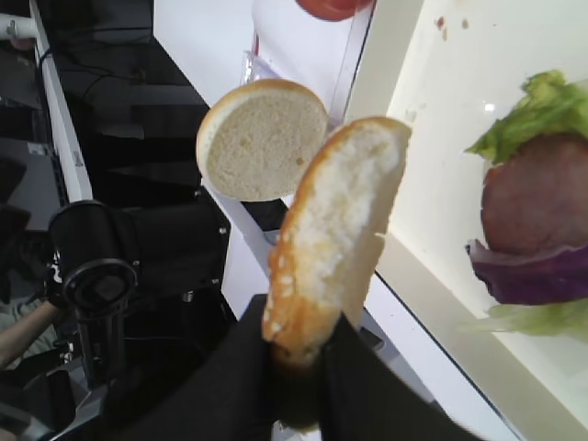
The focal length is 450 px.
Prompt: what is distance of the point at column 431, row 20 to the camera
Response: 23.5 centimeters

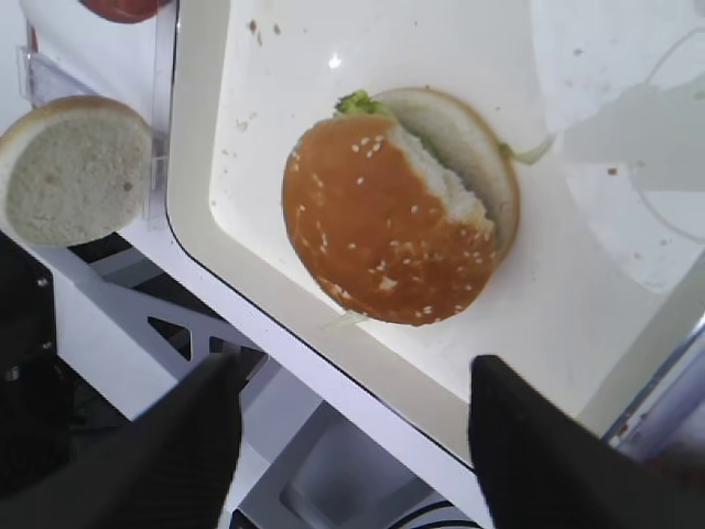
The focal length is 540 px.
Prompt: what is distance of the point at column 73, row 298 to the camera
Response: 43.8 centimeters

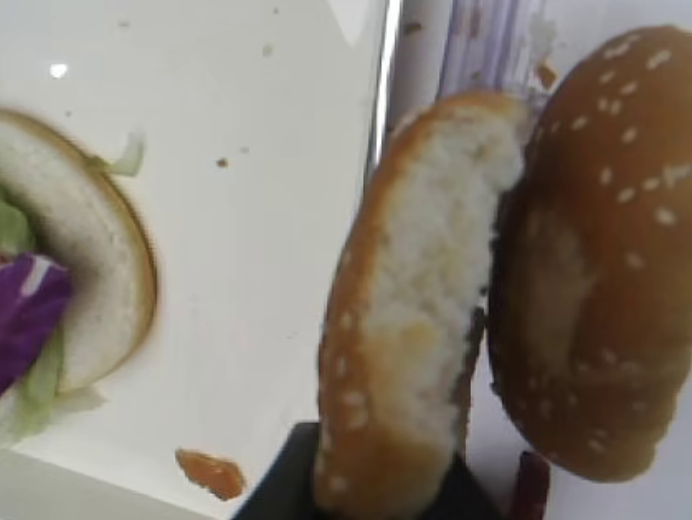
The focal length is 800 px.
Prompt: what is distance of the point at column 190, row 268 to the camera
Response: 24.0 centimeters

